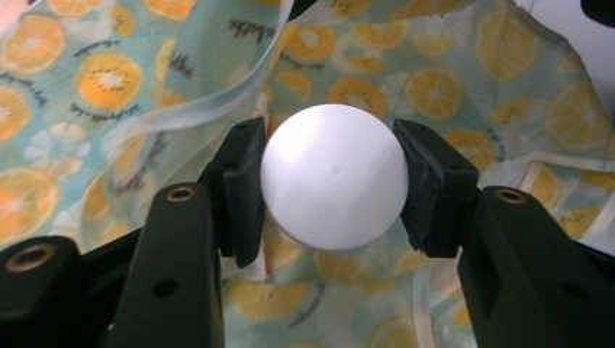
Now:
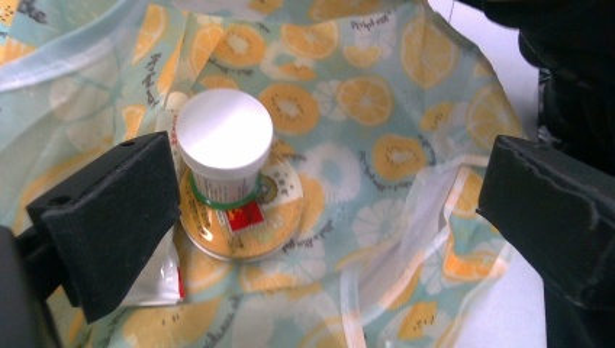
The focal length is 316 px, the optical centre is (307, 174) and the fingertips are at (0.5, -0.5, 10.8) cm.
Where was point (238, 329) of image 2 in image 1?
[323, 311]
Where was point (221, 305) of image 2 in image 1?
[308, 290]
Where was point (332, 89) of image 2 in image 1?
[401, 81]
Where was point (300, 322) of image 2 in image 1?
[376, 312]
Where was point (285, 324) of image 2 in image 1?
[362, 312]
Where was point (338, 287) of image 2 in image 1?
[411, 287]
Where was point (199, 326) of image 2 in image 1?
[290, 305]
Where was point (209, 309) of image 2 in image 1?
[299, 292]
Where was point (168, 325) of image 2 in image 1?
[266, 300]
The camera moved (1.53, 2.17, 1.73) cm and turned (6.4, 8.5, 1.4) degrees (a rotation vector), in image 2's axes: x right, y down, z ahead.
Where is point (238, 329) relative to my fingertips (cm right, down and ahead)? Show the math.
Match in image 1: (323, 311)
Lens distortion: small
With the camera's turn undone = (323, 311) rotated by (-6.4, -8.5, -1.4) degrees = (280, 356)
Shift in x = 280 - 238 = 42 px
Pixels from centre = 280 - 307 = -27 px
Depth = (focal length * move right - pixels from centre * move ahead) / shift = (316 * 1.53 - (-27) * 1.73) / 42 = (483.48 - (-46.71)) / 42 = 530.19 / 42 = 12.6 cm
Right of the camera = (x - centre x) * depth / focal length = (238 - 307) * 12.6 / 316 = -2.8 cm
Down from the camera = (y - centre y) * depth / focal length = (329 - 174) * 12.6 / 316 = 6.2 cm
Offset = (right, down, depth) - fingertips = (-2.8, 6.2, 12.6) - (0.5, -0.5, 10.8) = (-3.3, 6.7, 1.8) cm
Between the fingers? no
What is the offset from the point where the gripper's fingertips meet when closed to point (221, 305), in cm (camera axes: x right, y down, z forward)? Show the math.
Match in image 1: (308, 290)
Lens distortion: small
With the camera's turn undone = (308, 290) rotated by (-6.4, -8.5, -1.4) degrees = (263, 334)
Shift in x = 263 - 221 = 42 px
Pixels from centre = 263 - 307 = -44 px
Depth = (focal length * move right - pixels from centre * move ahead) / shift = (316 * 1.53 - (-44) * 1.73) / 42 = (483.48 - (-76.12)) / 42 = 559.6 / 42 = 13.3 cm
Right of the camera = (x - centre x) * depth / focal length = (221 - 307) * 13.3 / 316 = -3.6 cm
Down from the camera = (y - centre y) * depth / focal length = (305 - 174) * 13.3 / 316 = 5.5 cm
Offset = (right, down, depth) - fingertips = (-3.6, 5.5, 13.3) - (0.5, -0.5, 10.8) = (-4.1, 6.0, 2.5) cm
Between the fingers? no
